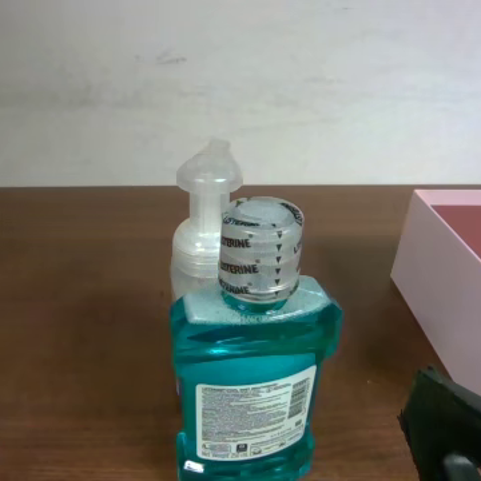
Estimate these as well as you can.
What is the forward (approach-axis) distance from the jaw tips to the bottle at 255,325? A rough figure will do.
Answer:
About 0.07 m along the axis.
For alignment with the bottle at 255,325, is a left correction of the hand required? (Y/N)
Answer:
N
